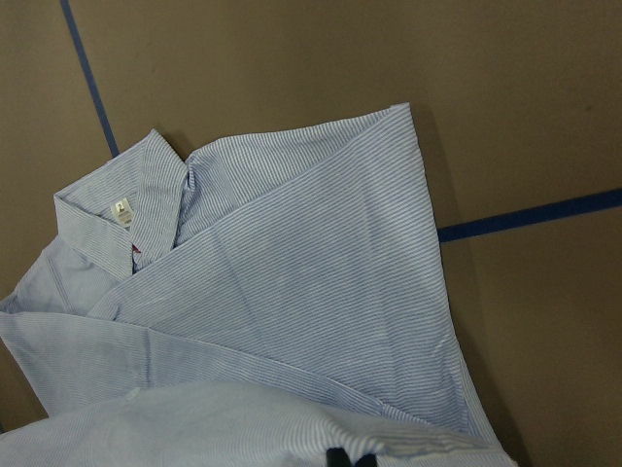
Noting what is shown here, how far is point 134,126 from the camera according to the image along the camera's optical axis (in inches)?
15.57

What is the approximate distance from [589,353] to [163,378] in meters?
0.363

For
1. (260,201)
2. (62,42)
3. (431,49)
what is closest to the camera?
(431,49)

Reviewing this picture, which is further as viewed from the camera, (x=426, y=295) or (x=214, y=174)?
(x=214, y=174)

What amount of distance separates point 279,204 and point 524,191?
0.168 m

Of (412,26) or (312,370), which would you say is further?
(312,370)

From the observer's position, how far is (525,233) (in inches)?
10.82

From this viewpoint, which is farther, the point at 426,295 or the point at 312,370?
the point at 312,370

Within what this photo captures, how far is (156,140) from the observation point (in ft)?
1.237

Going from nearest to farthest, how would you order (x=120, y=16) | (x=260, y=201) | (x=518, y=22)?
1. (x=518, y=22)
2. (x=260, y=201)
3. (x=120, y=16)

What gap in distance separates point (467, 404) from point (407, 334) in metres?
0.059

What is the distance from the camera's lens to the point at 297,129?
323mm

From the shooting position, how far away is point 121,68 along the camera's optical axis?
0.388m

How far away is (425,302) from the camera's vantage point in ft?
0.990

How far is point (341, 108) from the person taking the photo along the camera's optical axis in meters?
0.310

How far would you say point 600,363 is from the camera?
0.271 metres

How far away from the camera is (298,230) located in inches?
13.30

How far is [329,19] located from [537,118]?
0.146 metres

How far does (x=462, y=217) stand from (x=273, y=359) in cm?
19.4

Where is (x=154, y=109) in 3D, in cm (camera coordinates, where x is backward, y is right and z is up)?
(-38.2, -13.4, 10.4)

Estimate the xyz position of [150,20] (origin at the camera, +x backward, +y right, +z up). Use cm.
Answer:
(-36.4, -13.1, 17.1)

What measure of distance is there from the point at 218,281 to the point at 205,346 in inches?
2.61

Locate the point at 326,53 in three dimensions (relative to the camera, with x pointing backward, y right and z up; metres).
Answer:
(-0.306, 0.009, 0.122)
